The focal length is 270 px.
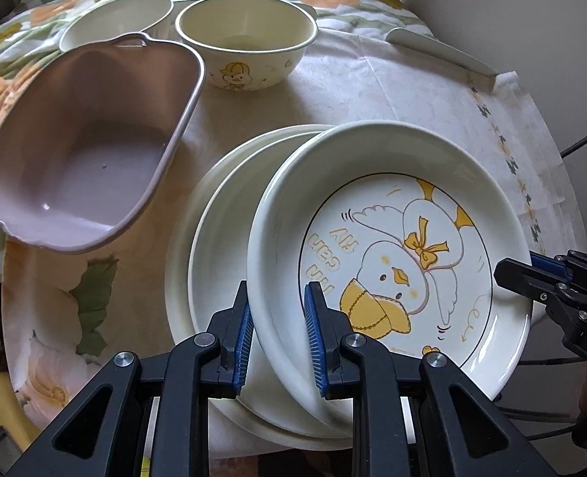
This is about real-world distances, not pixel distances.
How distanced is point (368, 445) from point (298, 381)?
0.165 feet

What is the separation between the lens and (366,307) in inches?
5.30

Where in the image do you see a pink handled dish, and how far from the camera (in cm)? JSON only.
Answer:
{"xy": [85, 159], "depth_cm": 15.9}

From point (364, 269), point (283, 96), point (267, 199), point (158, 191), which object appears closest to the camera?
point (267, 199)

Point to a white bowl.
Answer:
[115,19]

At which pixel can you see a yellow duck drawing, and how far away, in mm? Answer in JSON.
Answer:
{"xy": [395, 255], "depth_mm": 145}

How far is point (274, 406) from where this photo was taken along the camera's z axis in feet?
0.342

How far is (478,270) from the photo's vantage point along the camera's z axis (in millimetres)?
144

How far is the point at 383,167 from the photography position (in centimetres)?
15.7

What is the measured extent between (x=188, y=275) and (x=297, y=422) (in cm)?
8.6

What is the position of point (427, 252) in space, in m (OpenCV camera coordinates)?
(0.080, 0.009, 0.147)

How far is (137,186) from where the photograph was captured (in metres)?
0.165

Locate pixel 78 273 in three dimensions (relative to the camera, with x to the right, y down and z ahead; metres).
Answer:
(-0.143, 0.026, 0.138)

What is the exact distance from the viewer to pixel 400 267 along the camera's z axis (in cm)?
14.3

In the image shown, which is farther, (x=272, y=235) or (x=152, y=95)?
(x=152, y=95)

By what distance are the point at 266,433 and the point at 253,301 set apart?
7.0 centimetres

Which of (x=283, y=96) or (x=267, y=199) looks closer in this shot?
(x=267, y=199)

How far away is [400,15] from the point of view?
0.735 meters

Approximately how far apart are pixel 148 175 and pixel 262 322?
139 mm

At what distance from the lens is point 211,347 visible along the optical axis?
76mm
